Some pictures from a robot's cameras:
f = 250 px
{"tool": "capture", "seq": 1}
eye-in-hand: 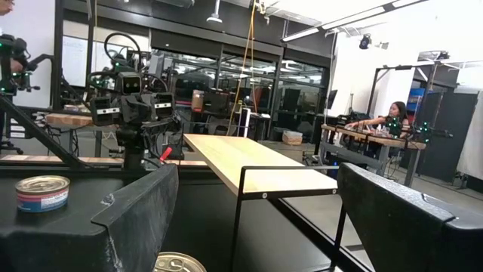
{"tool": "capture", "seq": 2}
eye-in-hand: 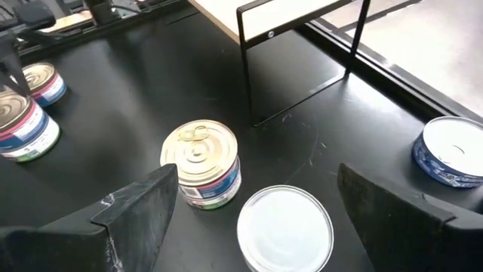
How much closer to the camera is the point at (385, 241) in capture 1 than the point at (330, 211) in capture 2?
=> 21.1 cm
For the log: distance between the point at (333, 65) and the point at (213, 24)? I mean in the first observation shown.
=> 228.6 cm
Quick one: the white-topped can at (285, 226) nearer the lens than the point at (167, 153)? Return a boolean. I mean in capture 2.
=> True
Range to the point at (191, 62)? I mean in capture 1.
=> 395.5 cm
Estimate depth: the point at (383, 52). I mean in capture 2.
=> 172.1 cm
